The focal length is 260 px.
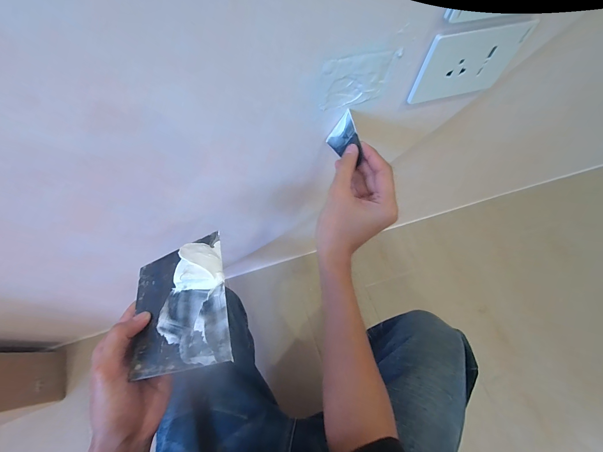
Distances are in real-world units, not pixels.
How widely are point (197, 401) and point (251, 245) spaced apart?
284mm

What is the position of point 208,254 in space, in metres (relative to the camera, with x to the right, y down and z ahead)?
(-0.102, 0.032, 0.287)

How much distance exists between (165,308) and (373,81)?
0.326 meters

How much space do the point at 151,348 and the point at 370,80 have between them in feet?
1.150

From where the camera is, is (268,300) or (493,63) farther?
(268,300)

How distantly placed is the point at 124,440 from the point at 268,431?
0.230 m

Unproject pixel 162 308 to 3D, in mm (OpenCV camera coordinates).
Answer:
(-145, 86, 271)

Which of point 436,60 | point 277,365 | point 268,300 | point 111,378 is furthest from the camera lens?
point 268,300

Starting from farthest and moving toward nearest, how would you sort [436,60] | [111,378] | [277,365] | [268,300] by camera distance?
[268,300] → [277,365] → [436,60] → [111,378]

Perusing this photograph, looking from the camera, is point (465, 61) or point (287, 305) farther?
point (287, 305)

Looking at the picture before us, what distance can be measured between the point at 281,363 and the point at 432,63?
0.727m

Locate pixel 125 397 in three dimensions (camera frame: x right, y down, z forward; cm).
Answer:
(-15.5, 15.1, 23.0)

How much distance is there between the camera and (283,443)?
384 mm

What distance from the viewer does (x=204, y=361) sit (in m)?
0.232

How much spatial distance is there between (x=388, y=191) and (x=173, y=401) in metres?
0.452

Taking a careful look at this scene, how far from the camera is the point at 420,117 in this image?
0.358 meters

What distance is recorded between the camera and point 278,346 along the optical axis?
2.401 feet

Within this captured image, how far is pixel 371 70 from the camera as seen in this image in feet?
0.870

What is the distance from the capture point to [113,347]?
9.23 inches

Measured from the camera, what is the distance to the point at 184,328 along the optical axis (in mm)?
254

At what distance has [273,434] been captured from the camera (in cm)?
39.1

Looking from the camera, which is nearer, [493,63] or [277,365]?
[493,63]

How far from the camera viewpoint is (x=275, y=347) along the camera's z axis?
733 millimetres
